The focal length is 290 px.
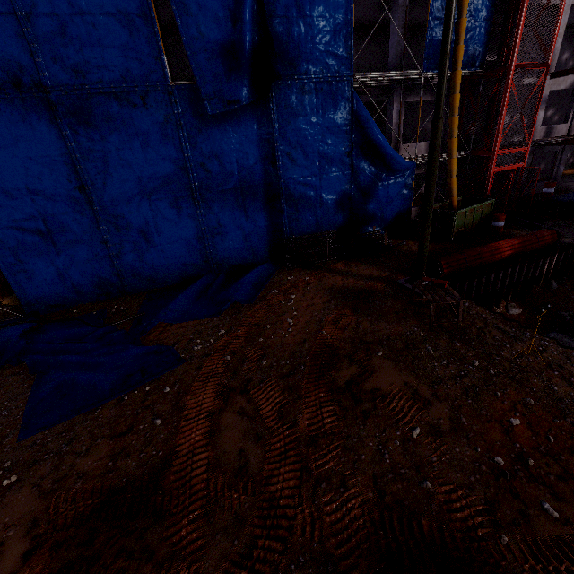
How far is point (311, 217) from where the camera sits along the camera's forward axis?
49.6ft

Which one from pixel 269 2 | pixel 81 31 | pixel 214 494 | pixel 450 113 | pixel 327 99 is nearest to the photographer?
pixel 214 494

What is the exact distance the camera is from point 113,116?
10.8 m

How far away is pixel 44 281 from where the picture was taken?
475 inches

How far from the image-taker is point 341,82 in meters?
13.0

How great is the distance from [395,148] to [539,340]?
13.4 metres

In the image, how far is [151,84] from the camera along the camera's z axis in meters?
10.8

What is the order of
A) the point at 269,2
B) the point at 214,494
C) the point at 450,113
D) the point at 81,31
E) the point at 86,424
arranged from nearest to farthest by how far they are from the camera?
the point at 214,494, the point at 86,424, the point at 81,31, the point at 269,2, the point at 450,113

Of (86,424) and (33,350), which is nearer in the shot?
(86,424)

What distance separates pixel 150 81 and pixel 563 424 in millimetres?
15731

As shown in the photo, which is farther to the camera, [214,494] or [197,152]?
[197,152]

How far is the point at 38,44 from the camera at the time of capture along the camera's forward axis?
30.9 ft

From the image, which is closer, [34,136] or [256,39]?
[34,136]

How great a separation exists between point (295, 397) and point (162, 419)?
3256 mm

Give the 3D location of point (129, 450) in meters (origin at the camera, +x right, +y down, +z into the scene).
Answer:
(-3.48, 3.62, 6.35)

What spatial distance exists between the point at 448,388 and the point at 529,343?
320 cm

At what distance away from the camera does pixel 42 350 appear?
9.85 metres

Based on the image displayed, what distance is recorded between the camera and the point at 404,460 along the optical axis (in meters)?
5.44

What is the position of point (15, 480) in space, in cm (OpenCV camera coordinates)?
(-553, 394, 585)

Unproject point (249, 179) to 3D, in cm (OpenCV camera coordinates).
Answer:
(-173, -497, 1331)

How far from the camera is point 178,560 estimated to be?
14.7 ft

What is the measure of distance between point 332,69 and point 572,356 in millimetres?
13681

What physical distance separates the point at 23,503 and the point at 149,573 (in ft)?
10.1
